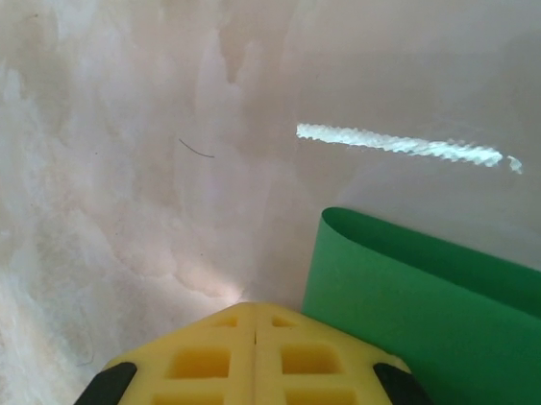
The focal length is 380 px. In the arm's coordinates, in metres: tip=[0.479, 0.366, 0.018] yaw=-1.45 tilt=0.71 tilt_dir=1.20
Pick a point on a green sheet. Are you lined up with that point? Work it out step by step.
Green sheet: at (471, 318)
Where the gripper would land, going straight down: (269, 313)
Gap right in the picture ≈ 0.045 m
Gap up in the picture ≈ 0.015 m
Picture right, in the arm's axes = (cos(yaw), sin(yaw)) = (cos(-1.45), sin(-1.45)) = (0.121, -0.993)
Picture up, in the arm's axes = (-sin(yaw), cos(yaw)) = (0.993, 0.121)
Move = gap right × picture right + gap up × picture up = 0.045 × (0.121, -0.993) + 0.015 × (0.993, 0.121) = (0.020, -0.043) m
New position = tip + move = (0.479, 0.366) + (0.020, -0.043) = (0.499, 0.323) m
Length of the move = √(0.020² + (-0.043)²) = 0.047 m
Lined up (within 0.02 m)? 0.047 ≥ 0.02, so no
